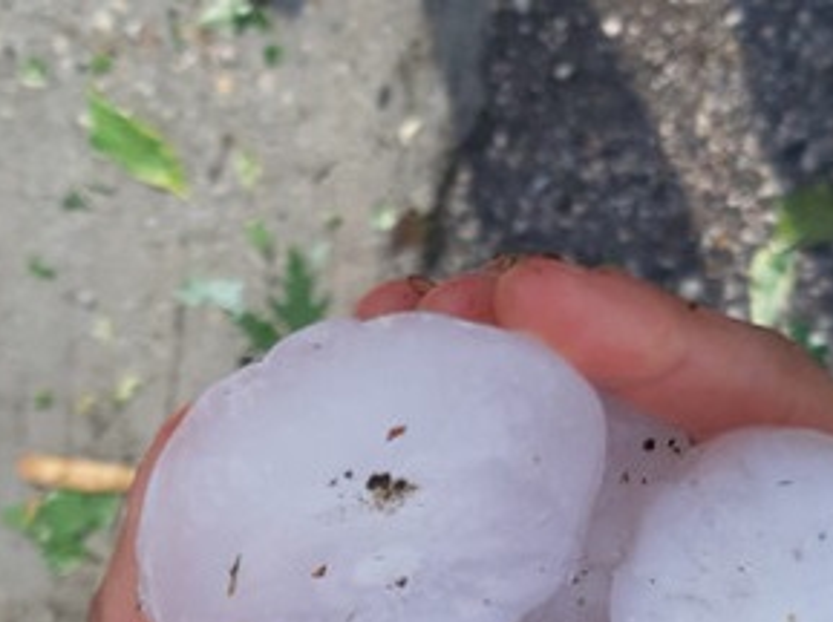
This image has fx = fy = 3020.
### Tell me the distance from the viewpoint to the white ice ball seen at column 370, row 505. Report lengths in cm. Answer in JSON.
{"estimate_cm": 42.3}

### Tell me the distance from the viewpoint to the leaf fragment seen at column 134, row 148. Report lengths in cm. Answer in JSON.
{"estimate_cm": 65.5}

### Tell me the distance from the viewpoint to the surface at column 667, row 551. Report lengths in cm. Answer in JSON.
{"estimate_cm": 43.4}

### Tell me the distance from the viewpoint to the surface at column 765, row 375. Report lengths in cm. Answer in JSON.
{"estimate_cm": 46.6}

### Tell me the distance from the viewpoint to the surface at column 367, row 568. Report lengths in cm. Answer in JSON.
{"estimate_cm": 42.8}

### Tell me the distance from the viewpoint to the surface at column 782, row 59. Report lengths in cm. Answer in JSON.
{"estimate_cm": 64.7}

